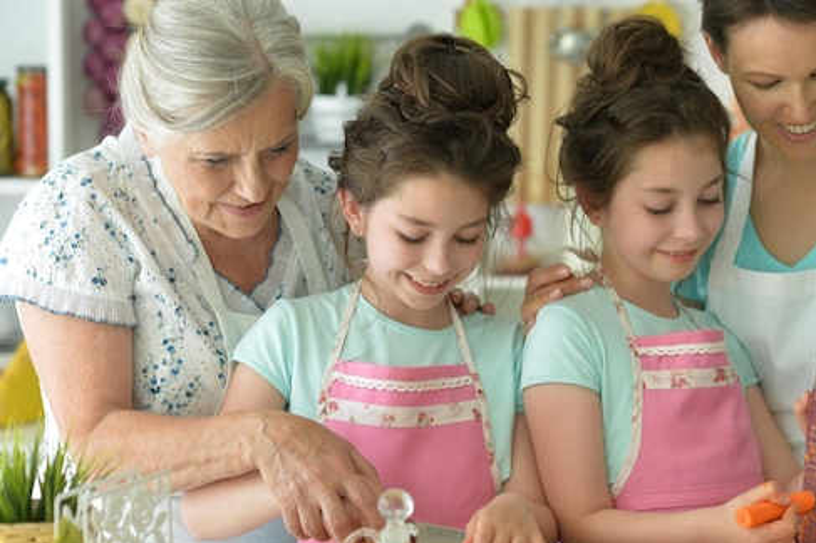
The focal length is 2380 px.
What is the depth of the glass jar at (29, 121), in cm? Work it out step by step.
Opposite edges: (31, 65), (31, 176)
Actual size ≈ 20.2 cm
Size in the image = 176 - 65 = 111 px
Depth = focal length × actual size / size in the image = 2380 × 20.2 / 111 = 433.1 cm
